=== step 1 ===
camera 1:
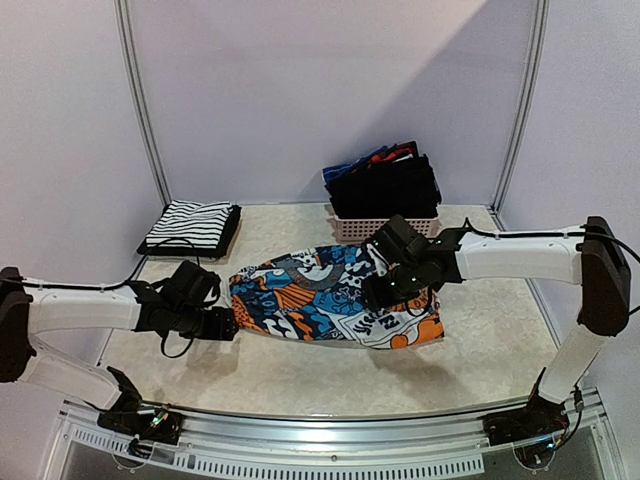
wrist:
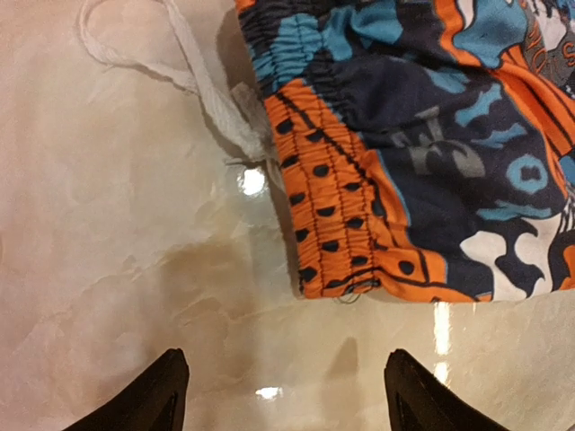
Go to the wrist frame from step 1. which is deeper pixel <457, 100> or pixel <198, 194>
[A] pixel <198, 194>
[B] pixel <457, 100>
A

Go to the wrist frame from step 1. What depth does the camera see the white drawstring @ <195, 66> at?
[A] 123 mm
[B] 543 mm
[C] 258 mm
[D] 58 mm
A

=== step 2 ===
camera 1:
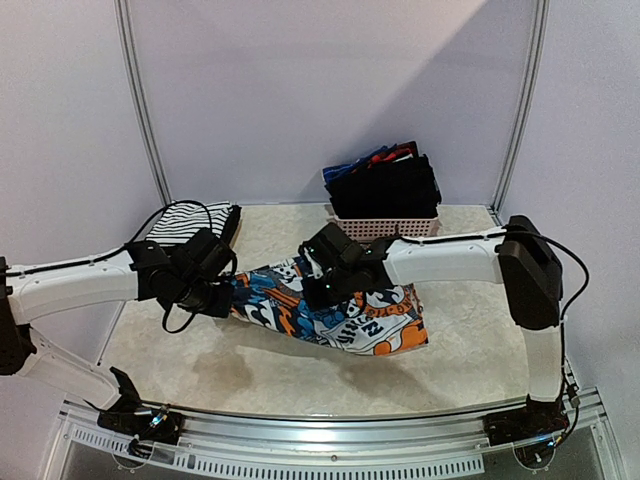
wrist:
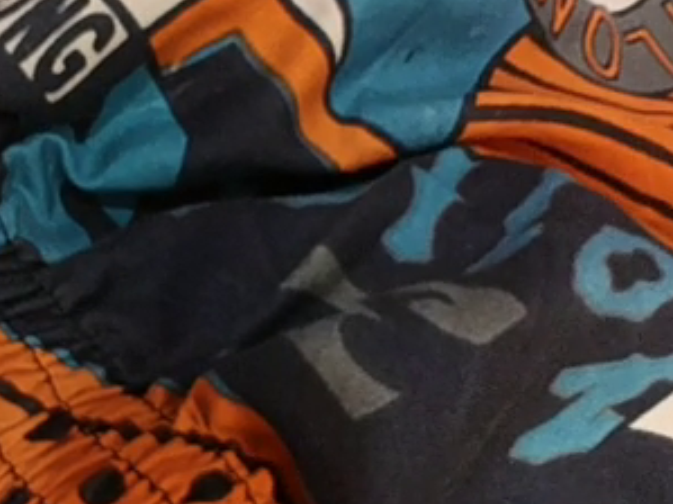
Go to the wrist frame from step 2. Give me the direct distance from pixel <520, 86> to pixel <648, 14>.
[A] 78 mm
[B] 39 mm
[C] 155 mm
A

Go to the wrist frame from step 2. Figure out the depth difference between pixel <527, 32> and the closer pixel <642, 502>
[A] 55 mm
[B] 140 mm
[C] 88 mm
A

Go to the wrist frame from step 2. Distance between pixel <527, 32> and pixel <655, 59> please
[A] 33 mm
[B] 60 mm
B

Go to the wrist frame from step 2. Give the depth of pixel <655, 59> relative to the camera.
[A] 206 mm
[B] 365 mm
A

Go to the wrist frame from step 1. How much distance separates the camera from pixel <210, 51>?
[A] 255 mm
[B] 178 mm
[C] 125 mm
C

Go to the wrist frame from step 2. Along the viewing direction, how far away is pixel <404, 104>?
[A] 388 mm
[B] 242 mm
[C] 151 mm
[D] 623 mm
C

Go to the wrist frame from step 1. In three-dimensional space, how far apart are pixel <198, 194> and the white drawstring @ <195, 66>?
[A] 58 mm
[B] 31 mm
A

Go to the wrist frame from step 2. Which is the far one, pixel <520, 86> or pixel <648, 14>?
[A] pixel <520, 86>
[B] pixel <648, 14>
B

